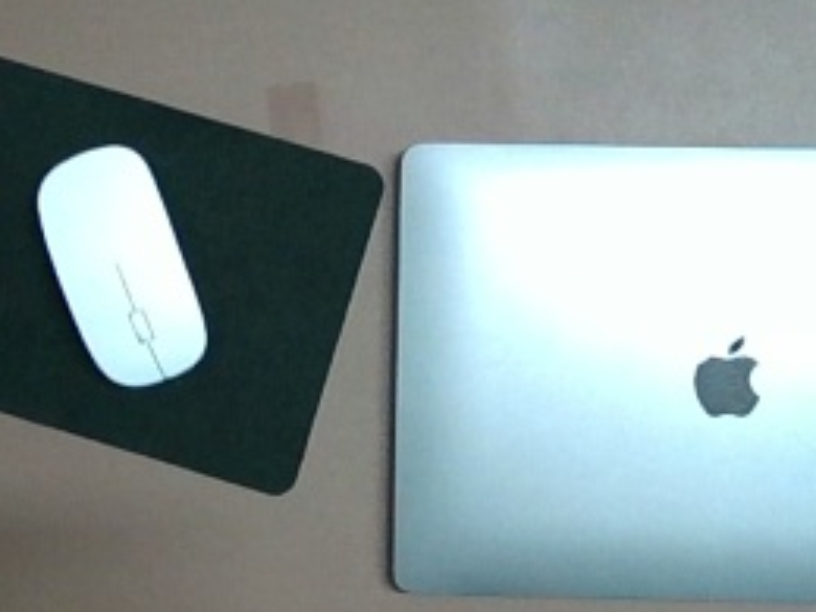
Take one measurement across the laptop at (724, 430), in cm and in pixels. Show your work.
True size ~ 20.9 cm
Endpoints: (722, 597), (730, 148)
Size in pixels = sqrt((730 - 722)**2 + (597 - 148)**2) = 449 px
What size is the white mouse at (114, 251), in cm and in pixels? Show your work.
True size ~ 11.0 cm
Endpoints: (80, 156), (161, 380)
Size in pixels = sqrt((161 - 80)**2 + (380 - 156)**2) = 238 px
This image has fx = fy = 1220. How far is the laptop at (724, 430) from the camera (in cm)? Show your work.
Distance = focal length * true size / size in pixels = 1220 * 20.9 / 449 = 56.8 cm
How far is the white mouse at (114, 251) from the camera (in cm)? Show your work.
Distance = focal length * true size / size in pixels = 1220 * 11.0 / 238 = 56.4 cm
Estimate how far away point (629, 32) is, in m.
0.563
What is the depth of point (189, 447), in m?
0.584
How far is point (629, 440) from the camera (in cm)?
56.9
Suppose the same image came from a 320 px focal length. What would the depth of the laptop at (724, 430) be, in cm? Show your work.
Distance = focal length * true size / size in pixels = 320 * 20.9 / 449 = 14.9 cm
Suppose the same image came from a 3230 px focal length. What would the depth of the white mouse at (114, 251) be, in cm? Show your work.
Distance = focal length * true size / size in pixels = 3230 * 11.0 / 238 = 149.3 cm
